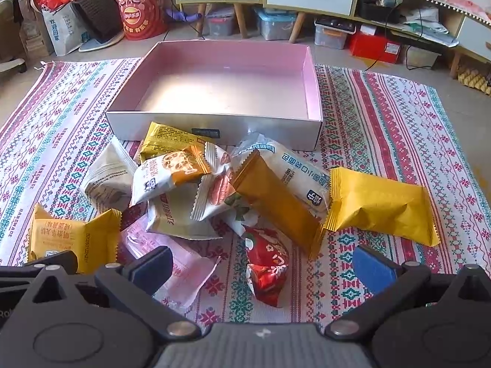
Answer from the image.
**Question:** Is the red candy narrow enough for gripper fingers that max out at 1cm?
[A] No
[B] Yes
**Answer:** A

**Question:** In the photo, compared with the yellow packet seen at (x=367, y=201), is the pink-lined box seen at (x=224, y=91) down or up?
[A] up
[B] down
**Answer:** A

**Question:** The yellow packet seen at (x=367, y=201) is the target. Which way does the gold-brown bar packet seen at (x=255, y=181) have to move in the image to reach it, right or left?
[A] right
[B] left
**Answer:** A

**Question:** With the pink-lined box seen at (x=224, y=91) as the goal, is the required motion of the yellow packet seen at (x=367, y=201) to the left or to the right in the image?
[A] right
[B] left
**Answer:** B

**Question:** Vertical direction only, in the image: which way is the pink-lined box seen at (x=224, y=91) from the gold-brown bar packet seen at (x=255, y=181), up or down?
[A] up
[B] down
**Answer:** A

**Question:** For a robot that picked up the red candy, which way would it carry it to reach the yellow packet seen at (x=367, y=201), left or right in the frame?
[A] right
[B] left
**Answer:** A

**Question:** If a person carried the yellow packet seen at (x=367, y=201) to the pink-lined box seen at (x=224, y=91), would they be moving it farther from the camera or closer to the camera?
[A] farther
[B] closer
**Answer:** A

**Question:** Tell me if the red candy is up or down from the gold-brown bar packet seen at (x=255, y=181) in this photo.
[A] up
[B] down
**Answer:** B

